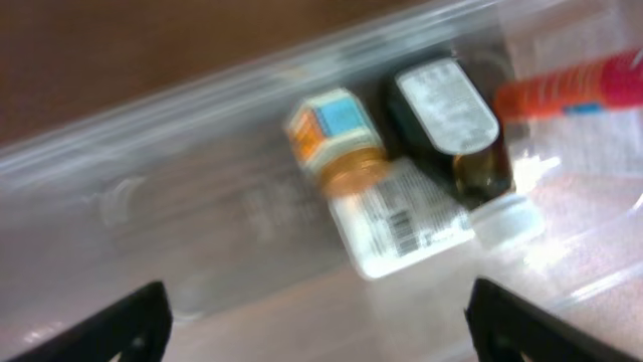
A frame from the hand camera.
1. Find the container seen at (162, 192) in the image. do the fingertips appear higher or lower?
lower
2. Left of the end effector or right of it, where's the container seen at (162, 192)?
left
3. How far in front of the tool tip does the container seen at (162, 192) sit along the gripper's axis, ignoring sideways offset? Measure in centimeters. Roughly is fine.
11
